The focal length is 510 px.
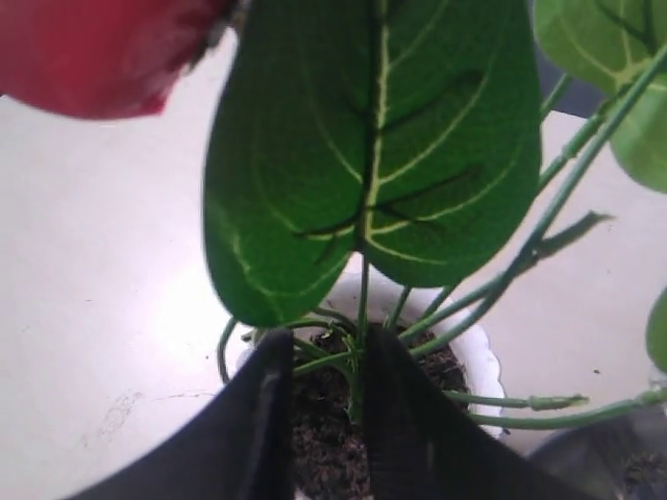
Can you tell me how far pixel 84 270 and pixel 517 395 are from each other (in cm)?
37.0

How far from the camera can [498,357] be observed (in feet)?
1.05

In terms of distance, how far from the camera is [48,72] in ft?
0.26

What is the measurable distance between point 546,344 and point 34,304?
16.09 inches

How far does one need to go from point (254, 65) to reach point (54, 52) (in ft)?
0.10

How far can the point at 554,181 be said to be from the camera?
0.41 m

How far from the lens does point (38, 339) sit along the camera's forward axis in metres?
0.42

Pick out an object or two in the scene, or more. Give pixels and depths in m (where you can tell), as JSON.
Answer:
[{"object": "soil", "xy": [324, 439], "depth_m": 0.255}, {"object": "broad green leaf", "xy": [375, 156]}]

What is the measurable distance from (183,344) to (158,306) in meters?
0.05

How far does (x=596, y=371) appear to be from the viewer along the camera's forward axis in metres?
0.30

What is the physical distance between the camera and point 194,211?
0.48 meters

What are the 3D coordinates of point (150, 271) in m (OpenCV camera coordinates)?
(-0.155, 0.039, 0.441)

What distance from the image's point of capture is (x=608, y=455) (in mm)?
262

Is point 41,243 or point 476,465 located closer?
point 476,465

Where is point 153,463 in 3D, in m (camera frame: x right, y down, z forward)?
(-0.023, 0.030, 0.066)

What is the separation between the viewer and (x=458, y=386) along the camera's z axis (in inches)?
9.93

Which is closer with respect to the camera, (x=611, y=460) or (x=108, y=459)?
(x=611, y=460)
